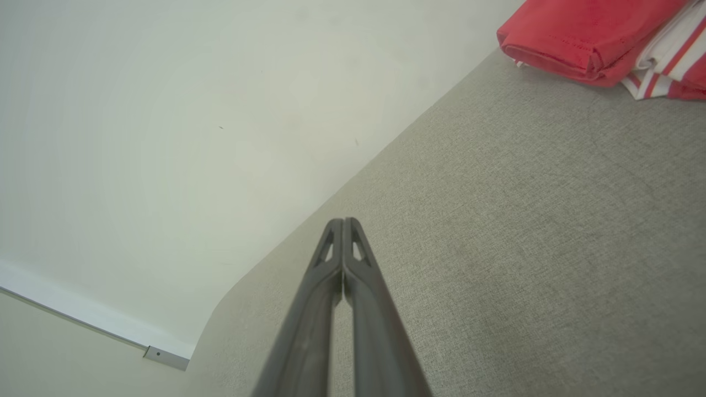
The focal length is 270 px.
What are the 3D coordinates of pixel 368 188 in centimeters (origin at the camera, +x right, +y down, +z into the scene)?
(2.3, -4.8, 41.0)

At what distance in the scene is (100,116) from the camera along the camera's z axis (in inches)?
23.06

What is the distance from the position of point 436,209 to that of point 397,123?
0.386 meters

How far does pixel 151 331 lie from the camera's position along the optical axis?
3.489 ft

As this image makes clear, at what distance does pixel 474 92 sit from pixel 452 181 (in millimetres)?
160

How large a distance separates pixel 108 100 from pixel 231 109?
0.269m

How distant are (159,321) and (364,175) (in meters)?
1.058

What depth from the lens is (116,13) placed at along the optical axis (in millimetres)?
472

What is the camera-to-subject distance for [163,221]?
752 millimetres

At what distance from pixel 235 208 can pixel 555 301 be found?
718mm

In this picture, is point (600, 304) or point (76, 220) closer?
point (600, 304)

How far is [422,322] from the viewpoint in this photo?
0.648ft

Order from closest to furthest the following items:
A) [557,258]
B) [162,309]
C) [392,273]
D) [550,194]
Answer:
[557,258], [550,194], [392,273], [162,309]

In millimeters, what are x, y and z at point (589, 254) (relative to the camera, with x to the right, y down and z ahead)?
(130, 19, 146)

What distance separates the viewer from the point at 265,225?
0.750 m

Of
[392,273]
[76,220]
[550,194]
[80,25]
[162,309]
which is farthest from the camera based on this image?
[162,309]

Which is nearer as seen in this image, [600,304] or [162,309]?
[600,304]

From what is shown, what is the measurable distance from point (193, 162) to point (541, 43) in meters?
0.694

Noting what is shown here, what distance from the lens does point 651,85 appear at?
0.169 meters

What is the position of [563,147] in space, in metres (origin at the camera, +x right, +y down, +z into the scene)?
(0.153, -0.053, 0.194)

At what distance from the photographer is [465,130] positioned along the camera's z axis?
0.980ft

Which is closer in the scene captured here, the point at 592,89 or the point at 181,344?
the point at 592,89

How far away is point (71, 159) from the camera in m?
0.644
